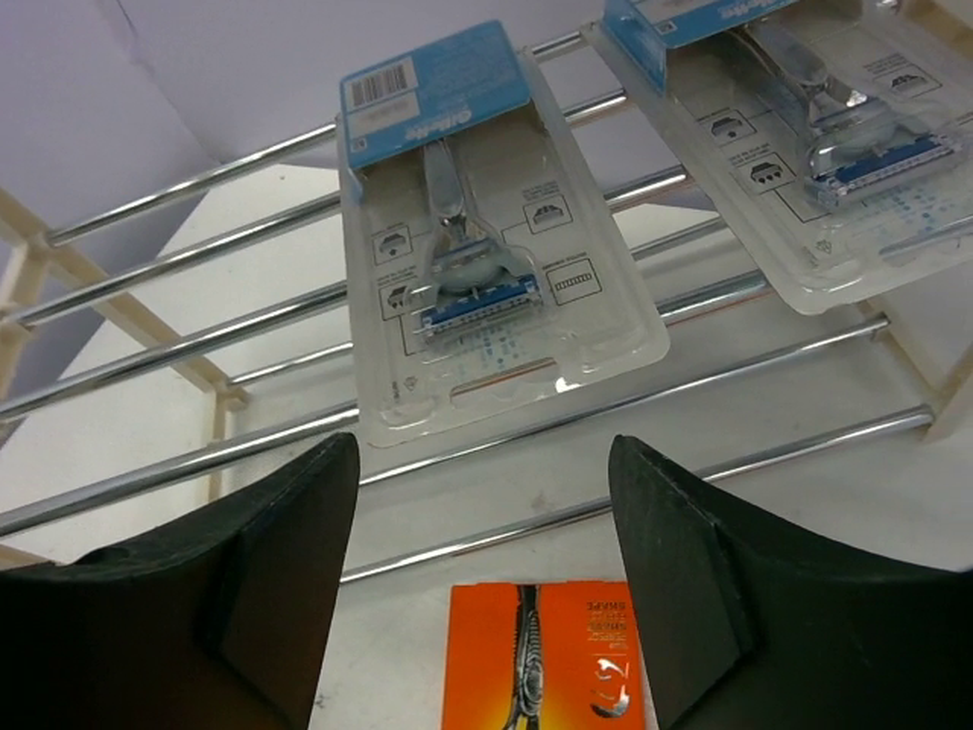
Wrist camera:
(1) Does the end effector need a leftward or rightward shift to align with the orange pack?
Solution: Right
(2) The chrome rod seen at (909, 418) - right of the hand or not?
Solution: Yes
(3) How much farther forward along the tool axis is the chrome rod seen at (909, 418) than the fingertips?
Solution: 4 in
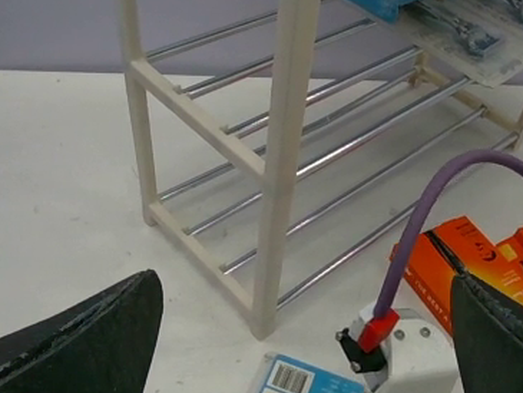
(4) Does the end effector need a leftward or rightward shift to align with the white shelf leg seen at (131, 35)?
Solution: Left
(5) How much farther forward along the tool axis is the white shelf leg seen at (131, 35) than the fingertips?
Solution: 11 in
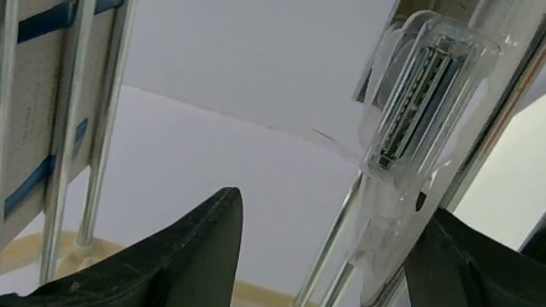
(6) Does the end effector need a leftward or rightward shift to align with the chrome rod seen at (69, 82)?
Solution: Left
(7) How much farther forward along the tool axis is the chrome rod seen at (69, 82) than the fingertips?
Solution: 3 in
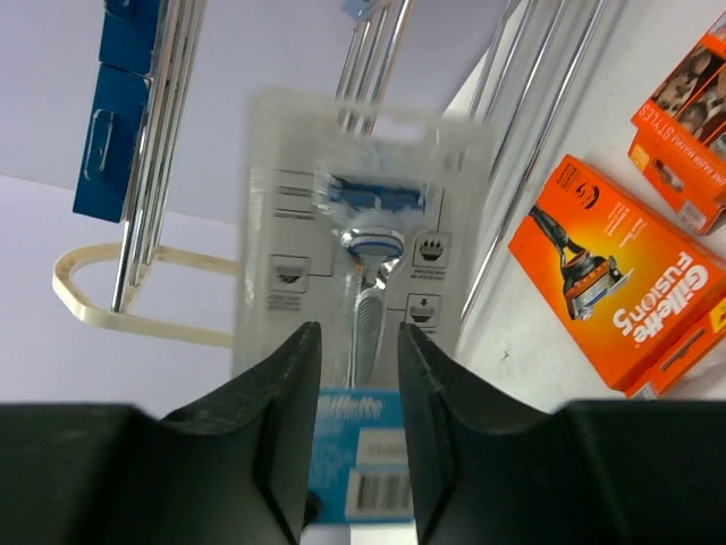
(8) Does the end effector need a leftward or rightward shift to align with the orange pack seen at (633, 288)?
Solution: Right
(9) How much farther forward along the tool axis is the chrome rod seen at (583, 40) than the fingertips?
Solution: 14 in
